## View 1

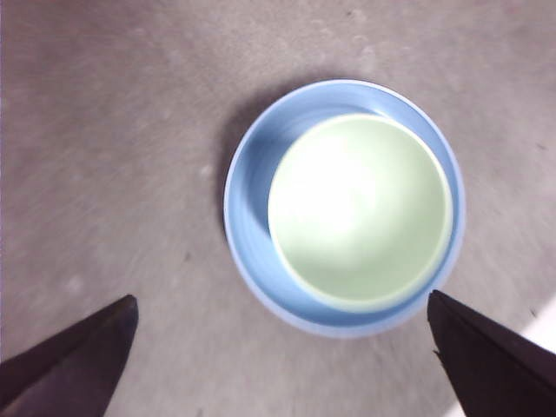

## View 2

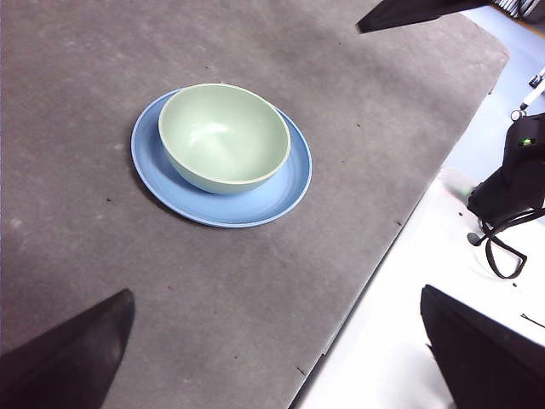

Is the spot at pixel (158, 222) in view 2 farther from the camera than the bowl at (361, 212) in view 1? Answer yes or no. Yes.
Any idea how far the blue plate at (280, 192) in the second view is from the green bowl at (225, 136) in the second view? Around 0.098 m.
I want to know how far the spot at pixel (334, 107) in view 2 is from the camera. Around 0.566 m.
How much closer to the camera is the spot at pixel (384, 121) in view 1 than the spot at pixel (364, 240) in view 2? 0.168 m.
